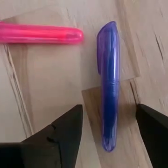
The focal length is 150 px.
how far do my fingers have to go to hit the pink marker at x=15, y=32, each way
=> That's 6.2 cm to the left, 5.3 cm up and 0.4 cm forward.
How big a vertical shift, in the gripper frame, aims the gripper at the purple marker at x=108, y=84?
=> Offset is 2.4 cm up.
How much lateral travel brings the tool tip in line with the purple marker at x=108, y=84?
=> Roughly 0.4 cm to the left.
